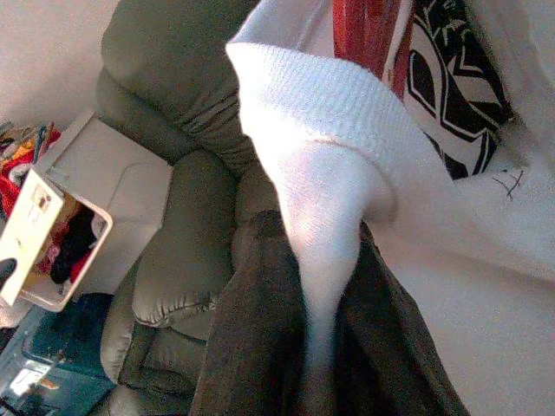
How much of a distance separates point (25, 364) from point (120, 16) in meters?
0.843

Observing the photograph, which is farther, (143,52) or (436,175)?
(143,52)

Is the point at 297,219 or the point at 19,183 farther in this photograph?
the point at 19,183

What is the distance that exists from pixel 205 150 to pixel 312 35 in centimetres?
94.2

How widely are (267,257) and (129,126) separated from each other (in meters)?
1.074

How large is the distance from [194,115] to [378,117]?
93.2 cm

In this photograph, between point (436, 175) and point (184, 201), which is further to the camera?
point (184, 201)

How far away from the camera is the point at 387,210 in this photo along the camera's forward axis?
0.077 metres

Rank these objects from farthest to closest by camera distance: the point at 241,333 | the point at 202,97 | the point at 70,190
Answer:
1. the point at 202,97
2. the point at 70,190
3. the point at 241,333

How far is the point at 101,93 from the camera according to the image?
1025 millimetres

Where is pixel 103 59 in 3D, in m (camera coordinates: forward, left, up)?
(0.947, 0.481, 0.406)

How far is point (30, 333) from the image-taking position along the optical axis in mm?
790

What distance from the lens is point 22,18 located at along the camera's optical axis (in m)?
0.953

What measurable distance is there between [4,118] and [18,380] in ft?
2.624

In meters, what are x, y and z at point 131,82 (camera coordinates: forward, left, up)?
(0.935, 0.399, 0.337)

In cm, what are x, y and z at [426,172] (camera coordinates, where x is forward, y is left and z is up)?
(7.2, -3.0, 0.7)

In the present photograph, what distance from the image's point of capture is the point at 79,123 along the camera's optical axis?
2.792ft

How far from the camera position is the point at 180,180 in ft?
3.006

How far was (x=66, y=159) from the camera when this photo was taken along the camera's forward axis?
2.442 feet

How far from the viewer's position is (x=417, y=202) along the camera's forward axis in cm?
7.6

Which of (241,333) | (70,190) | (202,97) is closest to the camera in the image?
(241,333)

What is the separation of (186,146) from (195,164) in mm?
93

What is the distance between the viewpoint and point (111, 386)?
821 mm
